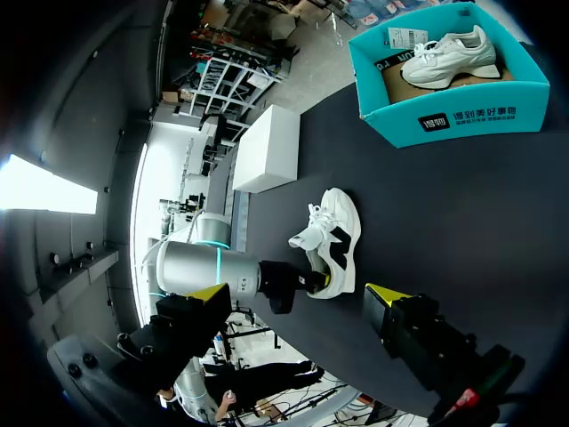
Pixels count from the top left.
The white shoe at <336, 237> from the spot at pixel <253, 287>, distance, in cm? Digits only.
23.7
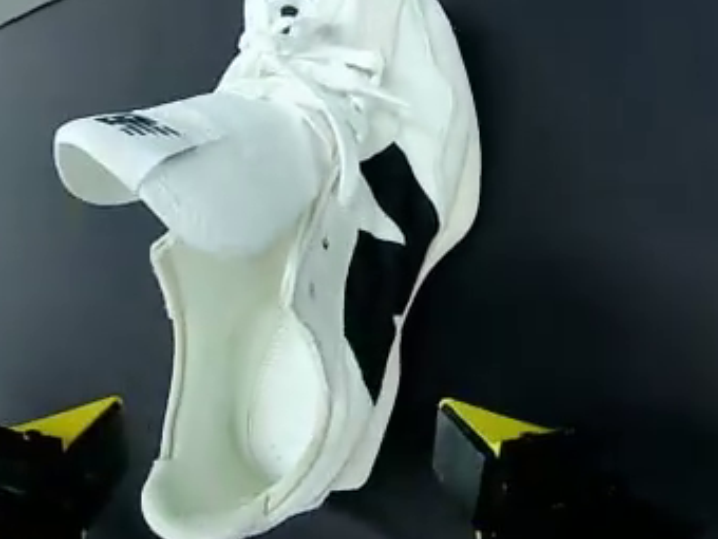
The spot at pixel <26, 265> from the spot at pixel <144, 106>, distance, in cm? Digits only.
20.4
